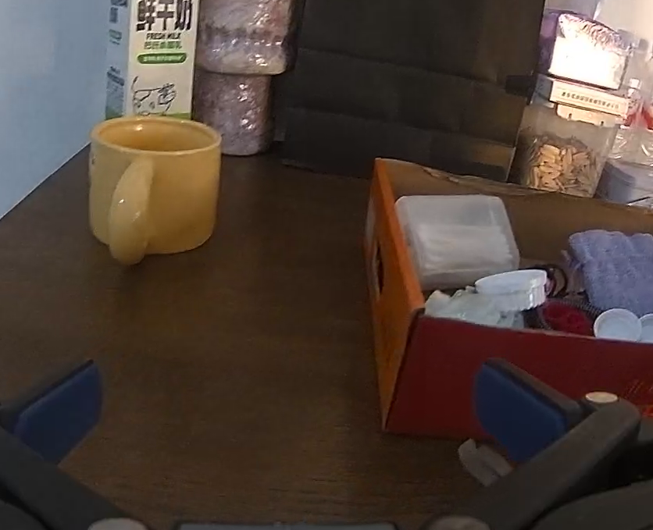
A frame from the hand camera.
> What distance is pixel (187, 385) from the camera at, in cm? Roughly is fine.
It's 29 centimeters away.
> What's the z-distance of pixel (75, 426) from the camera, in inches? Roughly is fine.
Approximately 4 inches.
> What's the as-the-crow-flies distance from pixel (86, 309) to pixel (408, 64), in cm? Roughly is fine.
The distance is about 42 centimeters.
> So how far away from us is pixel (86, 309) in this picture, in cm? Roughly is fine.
Pixel (86, 309) sits about 33 centimeters away.
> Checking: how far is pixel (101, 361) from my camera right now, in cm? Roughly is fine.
That's 29 centimeters.
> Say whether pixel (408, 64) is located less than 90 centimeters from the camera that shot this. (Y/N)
Y
